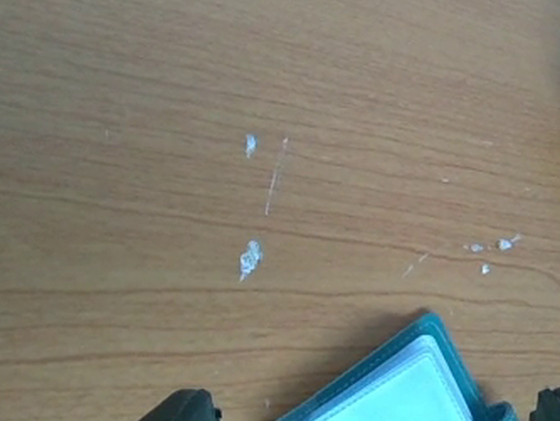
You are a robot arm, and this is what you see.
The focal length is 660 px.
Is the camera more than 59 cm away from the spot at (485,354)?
No.
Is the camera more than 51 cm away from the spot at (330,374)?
No.
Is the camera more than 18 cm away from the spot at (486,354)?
Yes.
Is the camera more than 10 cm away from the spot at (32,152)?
Yes.
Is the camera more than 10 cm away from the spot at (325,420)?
Yes.
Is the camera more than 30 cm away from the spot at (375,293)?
No.
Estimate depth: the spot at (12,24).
19.7 cm.
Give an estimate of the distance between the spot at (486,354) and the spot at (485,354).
0.1 cm.
